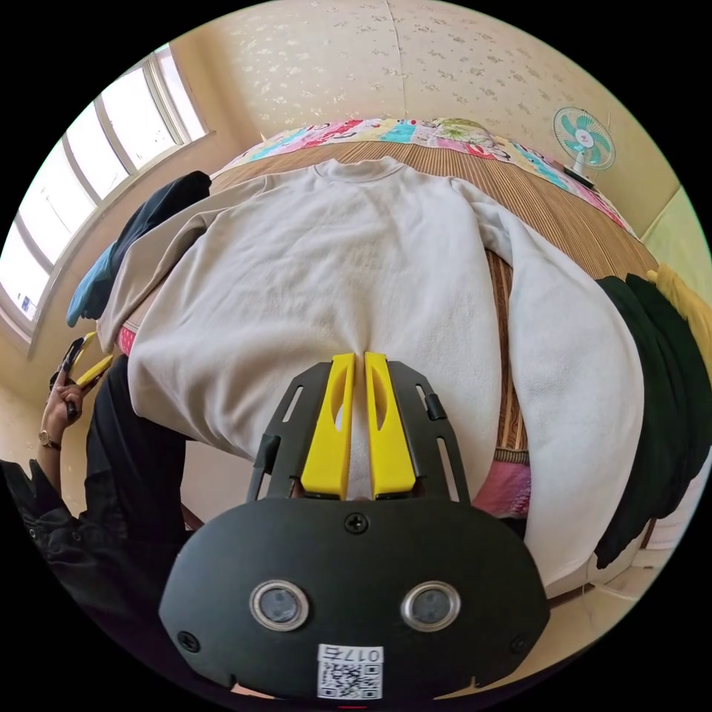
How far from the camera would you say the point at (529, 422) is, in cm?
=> approx. 12.5 cm
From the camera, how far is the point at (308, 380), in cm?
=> approx. 10.2 cm
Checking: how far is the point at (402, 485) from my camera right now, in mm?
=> approx. 60 mm
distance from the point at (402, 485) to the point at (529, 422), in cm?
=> approx. 13.6 cm
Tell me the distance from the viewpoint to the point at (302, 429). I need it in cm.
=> approx. 7.7 cm
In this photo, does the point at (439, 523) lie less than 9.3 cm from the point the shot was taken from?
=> yes
